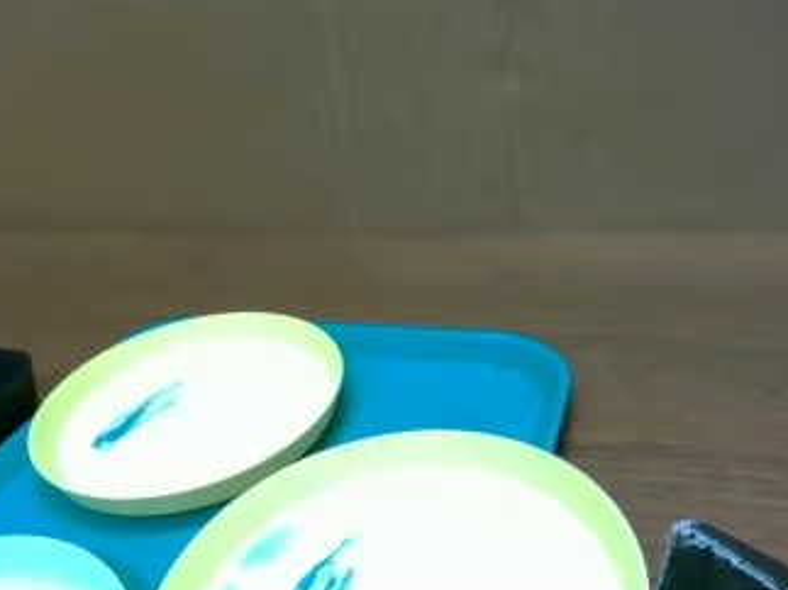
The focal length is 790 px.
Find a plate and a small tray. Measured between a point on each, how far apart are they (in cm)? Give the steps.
Plate: pixel (413, 579), depth ≈ 31.3 cm
Small tray: pixel (435, 376), depth ≈ 45.2 cm
Difference in the image plane ≈ 7.2 cm
Depth difference = 45.2 - 31.3 = 13.9 cm
Distance = √(difference in the image plane² + depth difference²) = √(7.2² + 13.9²) = 15.7 cm
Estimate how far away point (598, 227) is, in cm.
59.2
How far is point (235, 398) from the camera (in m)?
0.474
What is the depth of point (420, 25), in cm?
59.3
